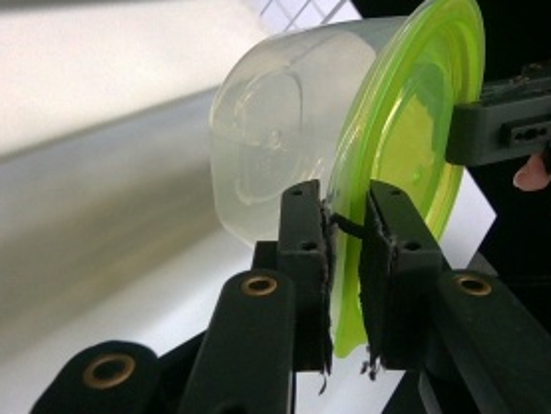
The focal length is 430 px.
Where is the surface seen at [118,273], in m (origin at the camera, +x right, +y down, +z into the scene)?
(-0.083, 0.035, 0.234)

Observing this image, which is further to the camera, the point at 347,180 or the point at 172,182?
the point at 172,182

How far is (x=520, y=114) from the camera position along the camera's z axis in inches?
6.18

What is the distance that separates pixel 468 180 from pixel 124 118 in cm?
39.2

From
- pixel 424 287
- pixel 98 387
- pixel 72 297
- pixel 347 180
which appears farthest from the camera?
pixel 72 297

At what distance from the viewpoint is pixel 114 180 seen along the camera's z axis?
253 mm

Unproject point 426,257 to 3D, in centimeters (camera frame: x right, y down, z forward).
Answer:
(2.6, 0.9, 7.4)

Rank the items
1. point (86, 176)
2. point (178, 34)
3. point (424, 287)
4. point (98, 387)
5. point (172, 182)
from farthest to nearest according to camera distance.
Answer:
point (178, 34) → point (172, 182) → point (86, 176) → point (424, 287) → point (98, 387)

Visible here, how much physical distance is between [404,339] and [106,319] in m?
0.182

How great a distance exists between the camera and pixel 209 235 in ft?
0.897

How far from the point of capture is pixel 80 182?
24.2cm

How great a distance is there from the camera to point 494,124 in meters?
0.156

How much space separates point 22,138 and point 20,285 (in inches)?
2.87

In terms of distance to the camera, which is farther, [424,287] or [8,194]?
[8,194]

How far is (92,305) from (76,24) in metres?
0.167

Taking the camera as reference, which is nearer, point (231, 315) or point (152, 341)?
point (231, 315)

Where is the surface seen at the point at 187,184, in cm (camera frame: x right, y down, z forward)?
(-5.5, -1.5, 28.0)

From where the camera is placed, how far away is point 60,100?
241mm

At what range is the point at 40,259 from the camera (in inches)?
8.51

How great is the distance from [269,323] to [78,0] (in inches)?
11.13

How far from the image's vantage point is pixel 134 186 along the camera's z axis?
258mm

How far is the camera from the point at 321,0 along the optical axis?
0.468 m

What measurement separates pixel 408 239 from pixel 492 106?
102 millimetres
